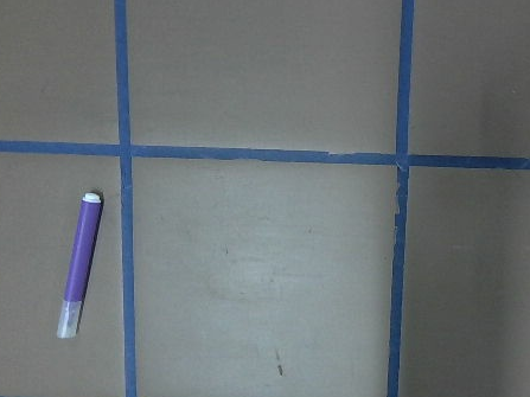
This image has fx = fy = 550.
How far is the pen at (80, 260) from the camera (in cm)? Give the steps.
Real size ≈ 13.3 cm
Opposite edges: (66, 336), (93, 193)
Apparent size = √((93 − 66)² + (336 − 193)²) = 146 px
Depth = focal length × real size / apparent size = 550 × 13.3 / 146 = 50.1 cm
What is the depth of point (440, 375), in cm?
49.6
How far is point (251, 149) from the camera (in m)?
0.473
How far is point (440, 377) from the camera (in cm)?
49.6
